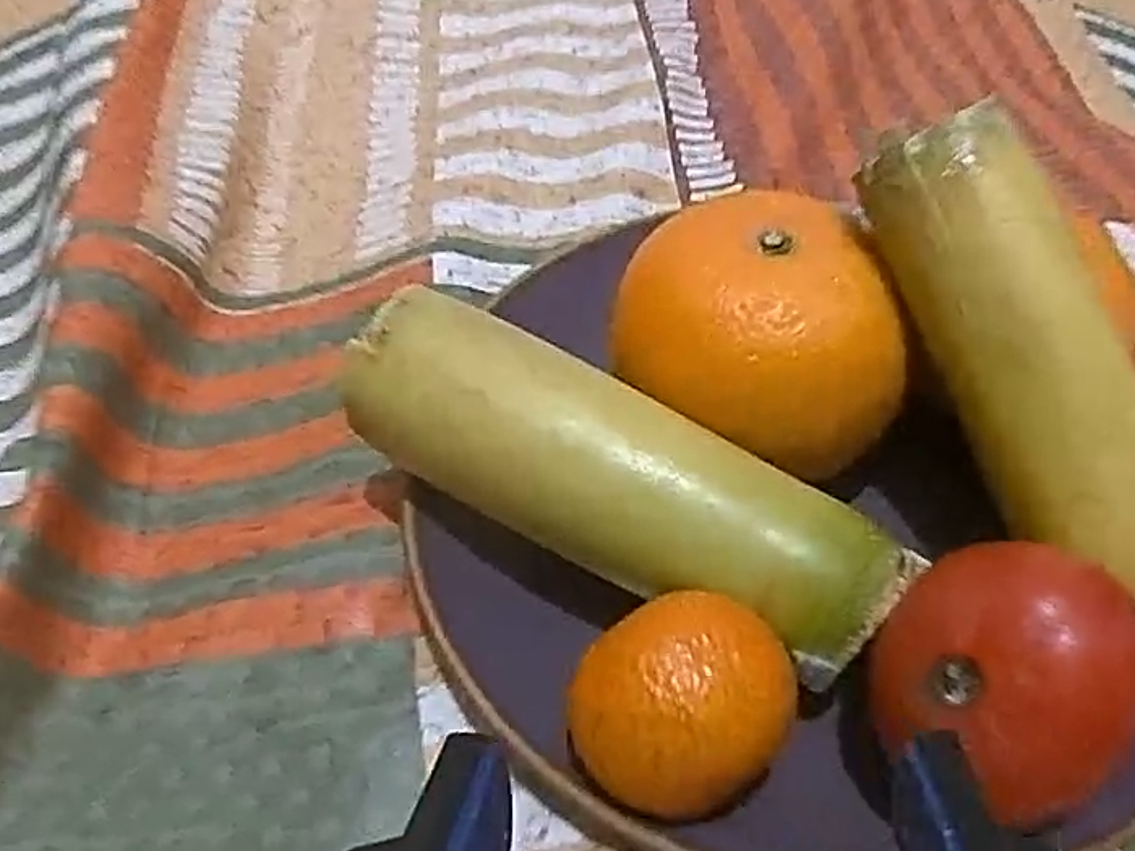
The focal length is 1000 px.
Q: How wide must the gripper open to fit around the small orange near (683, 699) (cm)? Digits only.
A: 3.7
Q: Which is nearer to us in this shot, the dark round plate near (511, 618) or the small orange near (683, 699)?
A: small orange
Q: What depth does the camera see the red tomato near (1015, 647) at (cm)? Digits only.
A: 14.7
